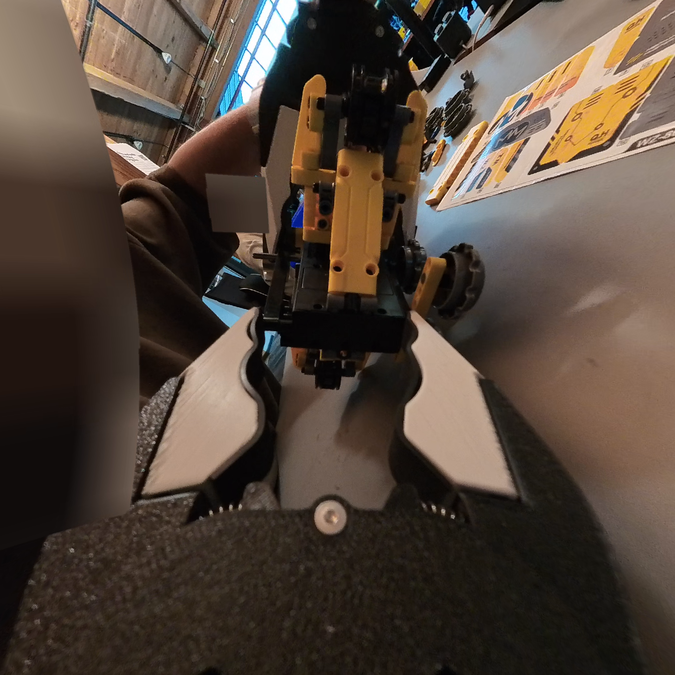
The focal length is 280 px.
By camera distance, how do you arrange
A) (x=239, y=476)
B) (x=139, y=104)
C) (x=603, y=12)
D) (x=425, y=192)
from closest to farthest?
(x=239, y=476)
(x=603, y=12)
(x=425, y=192)
(x=139, y=104)

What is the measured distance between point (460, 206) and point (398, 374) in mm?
167

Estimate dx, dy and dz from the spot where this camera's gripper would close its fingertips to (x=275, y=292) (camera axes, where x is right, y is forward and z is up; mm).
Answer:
(-35, 6, 11)

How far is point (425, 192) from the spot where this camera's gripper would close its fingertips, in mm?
274

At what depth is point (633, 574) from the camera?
0.255ft

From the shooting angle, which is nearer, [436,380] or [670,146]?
[436,380]

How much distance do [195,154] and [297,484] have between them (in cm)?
38.3

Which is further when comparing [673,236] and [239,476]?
[673,236]

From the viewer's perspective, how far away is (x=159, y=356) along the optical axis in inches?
12.00

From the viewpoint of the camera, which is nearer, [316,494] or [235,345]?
[235,345]

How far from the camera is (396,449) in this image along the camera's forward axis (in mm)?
78

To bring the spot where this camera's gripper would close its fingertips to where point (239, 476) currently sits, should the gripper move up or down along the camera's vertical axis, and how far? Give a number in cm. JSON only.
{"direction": "down", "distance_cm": 4.7}

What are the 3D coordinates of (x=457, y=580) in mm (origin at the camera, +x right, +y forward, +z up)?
(19, 45, -38)

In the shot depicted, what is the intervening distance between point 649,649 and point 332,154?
8.08 inches

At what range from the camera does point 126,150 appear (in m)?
1.761

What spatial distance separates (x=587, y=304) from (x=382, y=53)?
0.649 ft

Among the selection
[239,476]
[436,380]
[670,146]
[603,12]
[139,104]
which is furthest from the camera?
[139,104]

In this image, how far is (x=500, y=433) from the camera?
0.238 feet

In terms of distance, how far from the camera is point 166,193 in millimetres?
352

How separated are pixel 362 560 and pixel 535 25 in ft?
1.689

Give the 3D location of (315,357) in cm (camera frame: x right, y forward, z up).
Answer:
(-1.5, 20.1, -1.4)

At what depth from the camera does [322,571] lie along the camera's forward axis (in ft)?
0.149

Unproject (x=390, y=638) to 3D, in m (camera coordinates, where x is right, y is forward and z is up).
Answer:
(0.007, 0.039, -0.042)

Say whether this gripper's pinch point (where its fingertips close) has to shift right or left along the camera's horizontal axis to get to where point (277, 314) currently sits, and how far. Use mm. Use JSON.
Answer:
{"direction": "left", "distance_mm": 30}

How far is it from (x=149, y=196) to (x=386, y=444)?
1.295 feet

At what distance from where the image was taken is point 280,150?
19.5 centimetres

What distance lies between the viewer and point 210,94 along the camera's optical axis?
4.929m
